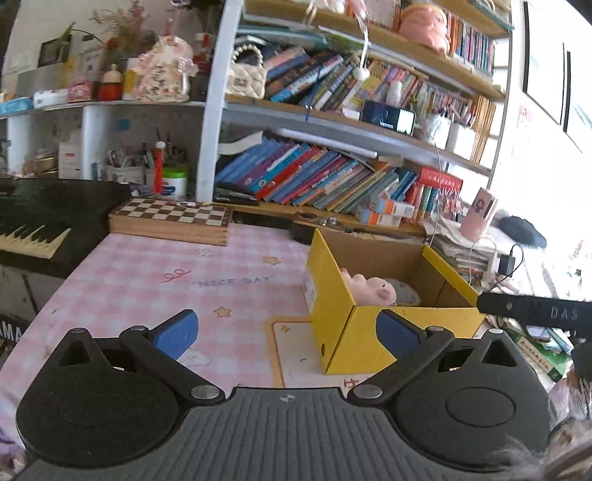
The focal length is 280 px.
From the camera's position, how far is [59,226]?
1.581 feet

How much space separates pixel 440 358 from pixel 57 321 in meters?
0.45

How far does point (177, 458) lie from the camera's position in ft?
0.12

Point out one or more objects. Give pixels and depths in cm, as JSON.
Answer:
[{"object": "pig", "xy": [370, 289], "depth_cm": 40.1}, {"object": "pink checked tablecloth", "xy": [155, 281], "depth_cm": 44.1}]

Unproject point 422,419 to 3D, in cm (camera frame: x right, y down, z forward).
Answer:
(3.0, 3.8, 4.7)

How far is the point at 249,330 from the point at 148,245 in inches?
12.45

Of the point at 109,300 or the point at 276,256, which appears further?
the point at 276,256

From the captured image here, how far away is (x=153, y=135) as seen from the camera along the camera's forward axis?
2.779 feet

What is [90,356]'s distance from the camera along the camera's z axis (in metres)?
0.06

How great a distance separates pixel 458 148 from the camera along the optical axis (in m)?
0.72

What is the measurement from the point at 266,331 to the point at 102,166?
79.6cm

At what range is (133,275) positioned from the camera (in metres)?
0.44

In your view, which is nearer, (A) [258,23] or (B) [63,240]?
(B) [63,240]

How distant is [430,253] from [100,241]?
0.69 metres

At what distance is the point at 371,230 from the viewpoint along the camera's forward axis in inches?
32.64

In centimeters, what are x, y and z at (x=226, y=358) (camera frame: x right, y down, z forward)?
(-7.7, 14.4, 33.0)

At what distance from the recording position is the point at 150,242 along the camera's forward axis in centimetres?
56.1
